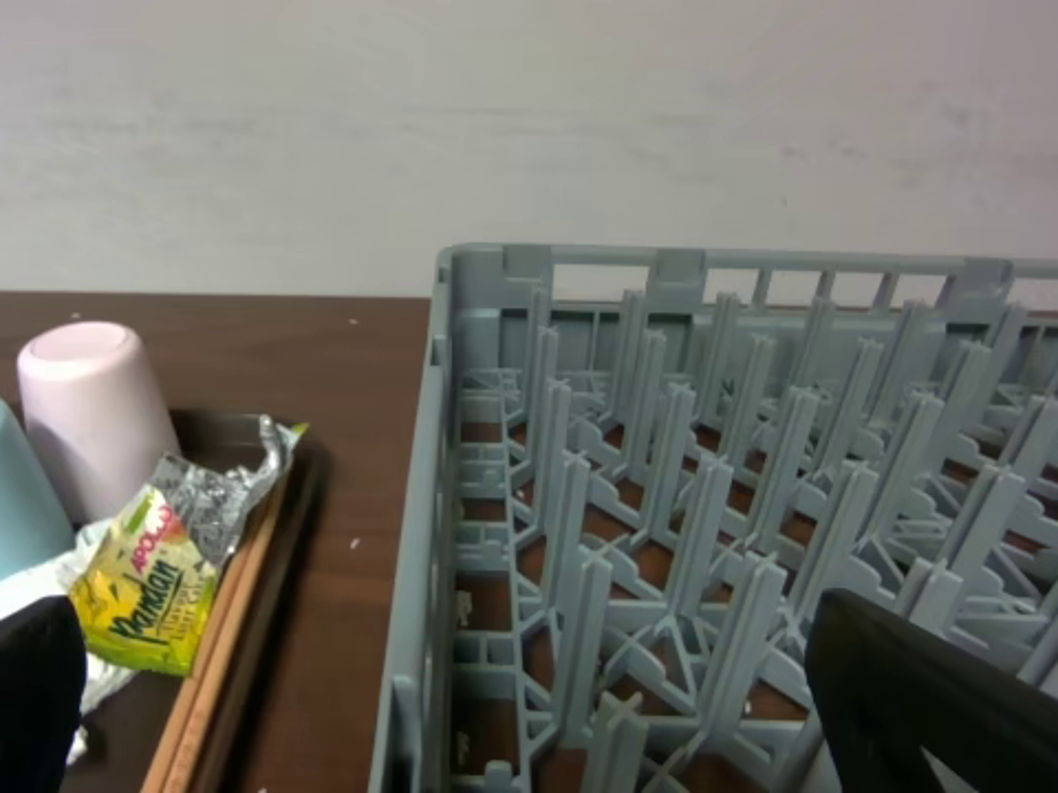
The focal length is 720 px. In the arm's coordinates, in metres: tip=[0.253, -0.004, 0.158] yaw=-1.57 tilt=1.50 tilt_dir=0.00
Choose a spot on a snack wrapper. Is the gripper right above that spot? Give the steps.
Snack wrapper: at (146, 587)
Spot straight below the gripper: below the image
Offset right in the image ~ -0.127 m
Offset up in the image ~ 0.155 m
Image right, in the arm's axes = (cos(yaw), sin(yaw)) = (cos(-1.57), sin(-1.57)) = (0.001, -1.000)
Image up, in the arm's axes = (-sin(yaw), cos(yaw)) = (1.000, 0.001)
Move = offset right * image right + offset up * image up = -0.127 * (0.001, -1.000) + 0.155 * (1.000, 0.001) = (0.155, 0.127) m
New position = tip + move = (0.253, -0.004) + (0.155, 0.127) = (0.408, 0.123) m
Distance to move = sqrt(0.155**2 + 0.127**2) = 0.200 m
Lined up (within 0.02 m)? 0.200 >= 0.02, so no
